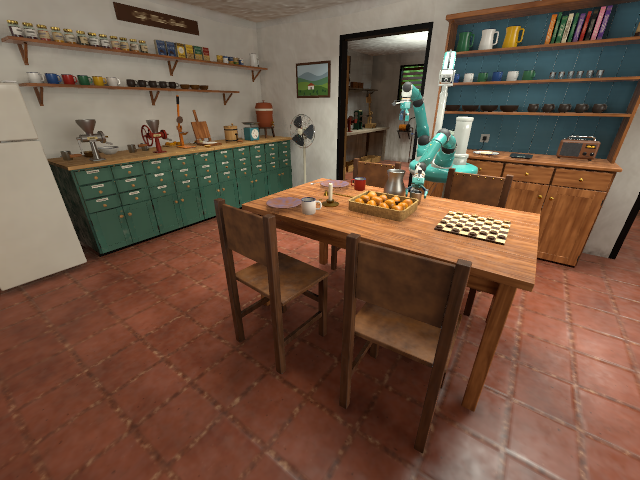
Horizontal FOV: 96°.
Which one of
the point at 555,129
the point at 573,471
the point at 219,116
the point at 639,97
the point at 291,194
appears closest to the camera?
the point at 573,471

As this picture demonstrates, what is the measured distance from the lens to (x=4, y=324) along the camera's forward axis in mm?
1916

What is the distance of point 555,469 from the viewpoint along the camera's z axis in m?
1.157

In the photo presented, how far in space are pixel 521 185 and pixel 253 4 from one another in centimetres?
340.7

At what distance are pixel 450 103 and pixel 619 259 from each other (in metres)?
2.184

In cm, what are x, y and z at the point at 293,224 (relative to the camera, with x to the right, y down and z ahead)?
(-15.2, -8.9, 166.4)

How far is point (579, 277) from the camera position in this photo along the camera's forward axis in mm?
2436

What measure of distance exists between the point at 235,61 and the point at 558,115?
3.643 meters

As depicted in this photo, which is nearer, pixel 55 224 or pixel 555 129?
pixel 55 224

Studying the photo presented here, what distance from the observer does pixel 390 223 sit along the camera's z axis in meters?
1.499

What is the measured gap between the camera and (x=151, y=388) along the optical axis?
1.486m

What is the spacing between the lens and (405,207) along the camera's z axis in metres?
1.588

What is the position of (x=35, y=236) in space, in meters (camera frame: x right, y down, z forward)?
(-2.214, -0.027, 2.258)

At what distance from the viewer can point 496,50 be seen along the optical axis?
2503mm

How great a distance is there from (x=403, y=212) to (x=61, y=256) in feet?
9.065

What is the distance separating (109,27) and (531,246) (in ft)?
12.881

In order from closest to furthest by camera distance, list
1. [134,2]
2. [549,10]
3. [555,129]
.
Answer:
[549,10] → [555,129] → [134,2]

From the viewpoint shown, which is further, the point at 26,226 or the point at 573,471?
the point at 26,226

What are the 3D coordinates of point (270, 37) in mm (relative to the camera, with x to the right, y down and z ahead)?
(-687, -2809, 4025)

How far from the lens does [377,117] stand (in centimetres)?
725.4

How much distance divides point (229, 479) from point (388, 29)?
12.933ft

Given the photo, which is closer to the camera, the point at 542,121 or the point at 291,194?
the point at 291,194

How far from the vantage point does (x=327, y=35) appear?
3.554 meters
